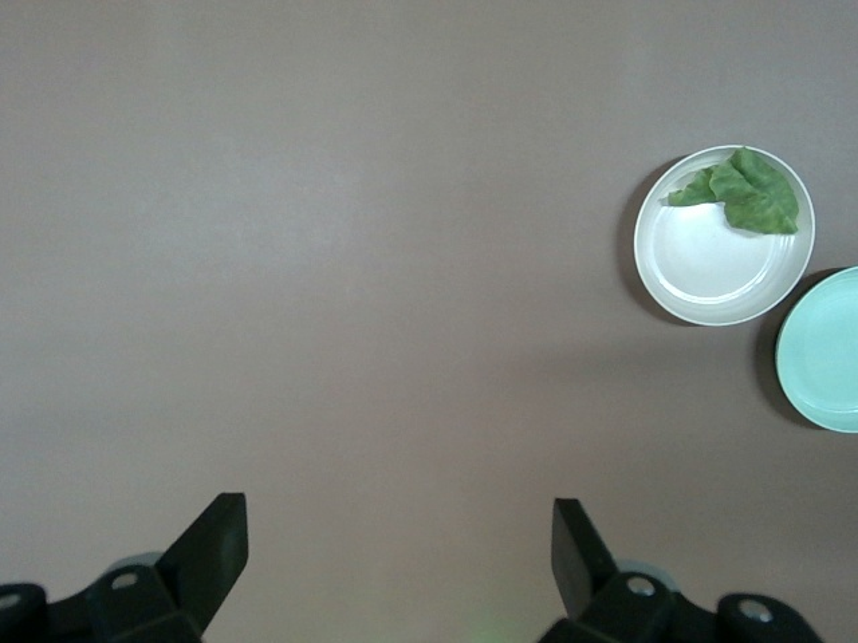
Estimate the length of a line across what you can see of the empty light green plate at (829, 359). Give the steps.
Actual size ≈ 16.5 cm
Opposite edges: (816, 284), (816, 423)
Size in pixels = 423 − 284 = 139 px
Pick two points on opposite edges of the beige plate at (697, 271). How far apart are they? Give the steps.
Actual size ≈ 19.4 cm
Opposite edges: (663, 175), (784, 295)
Size in pixels = √((784 − 663)² + (295 − 175)²) = 170 px
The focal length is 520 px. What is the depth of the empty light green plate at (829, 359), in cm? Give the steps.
Depth = focal length × actual size / size in pixels = 520 × 16.5 / 139 = 61.7 cm
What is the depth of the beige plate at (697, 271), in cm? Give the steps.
Depth = focal length × actual size / size in pixels = 520 × 19.4 / 170 = 59.3 cm
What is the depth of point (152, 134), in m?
0.591
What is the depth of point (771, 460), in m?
0.635
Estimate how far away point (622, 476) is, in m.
0.644
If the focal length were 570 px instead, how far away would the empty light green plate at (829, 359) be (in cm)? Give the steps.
Depth = focal length × actual size / size in pixels = 570 × 16.5 / 139 = 67.7 cm
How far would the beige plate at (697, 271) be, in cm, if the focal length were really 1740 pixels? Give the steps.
Depth = focal length × actual size / size in pixels = 1740 × 19.4 / 170 = 198.6 cm
